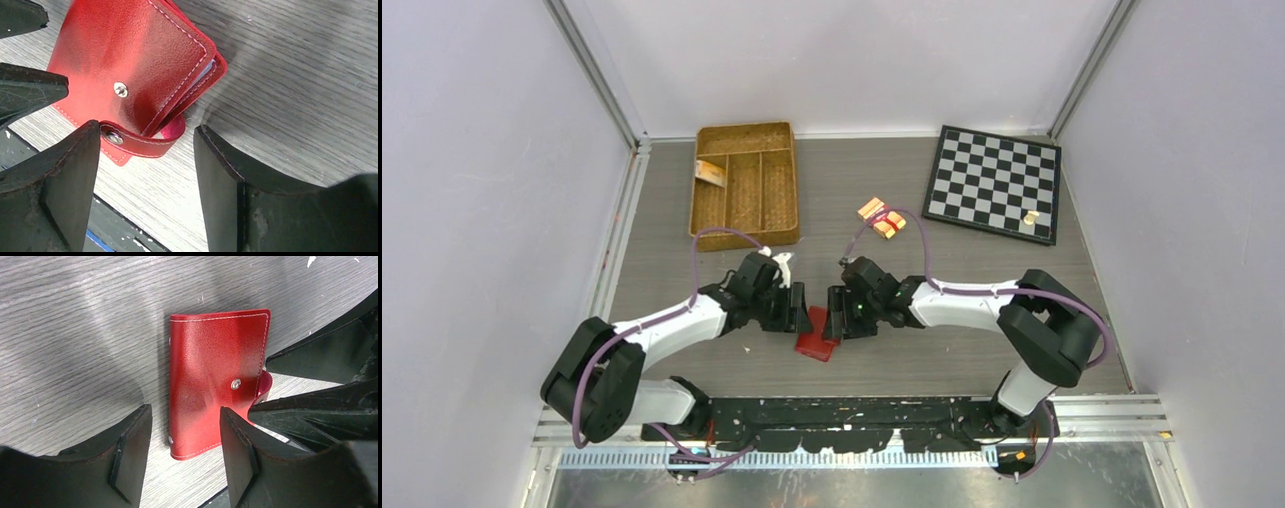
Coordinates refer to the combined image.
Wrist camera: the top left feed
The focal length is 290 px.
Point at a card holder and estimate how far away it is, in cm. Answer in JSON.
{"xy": [132, 51], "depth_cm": 13.3}
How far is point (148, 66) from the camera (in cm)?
13.1
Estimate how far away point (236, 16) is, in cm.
11.8
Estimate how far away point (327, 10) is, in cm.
10.0
